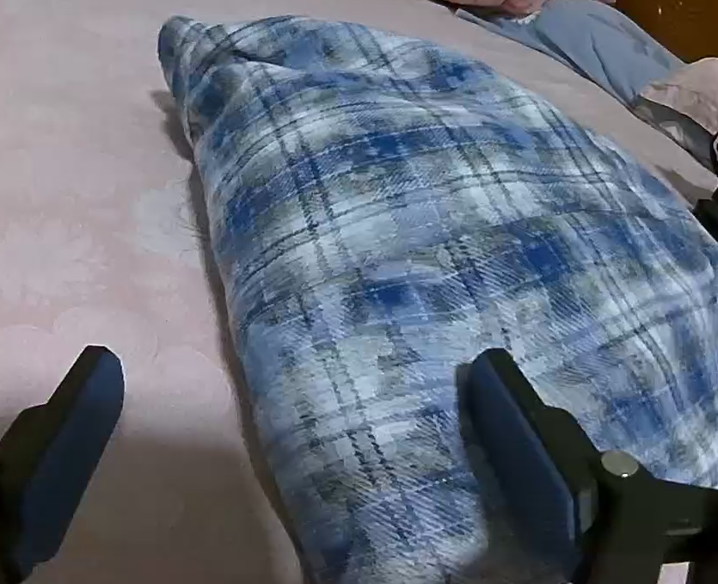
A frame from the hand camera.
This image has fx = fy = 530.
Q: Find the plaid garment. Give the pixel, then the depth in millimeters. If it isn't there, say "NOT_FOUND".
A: 432,292, 143 mm
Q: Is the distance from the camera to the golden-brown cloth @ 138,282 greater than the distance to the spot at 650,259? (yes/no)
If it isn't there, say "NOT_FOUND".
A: NOT_FOUND
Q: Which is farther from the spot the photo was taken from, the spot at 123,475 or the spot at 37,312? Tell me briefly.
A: That's the spot at 37,312.
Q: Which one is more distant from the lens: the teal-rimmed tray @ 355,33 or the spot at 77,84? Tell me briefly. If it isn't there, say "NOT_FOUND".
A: NOT_FOUND
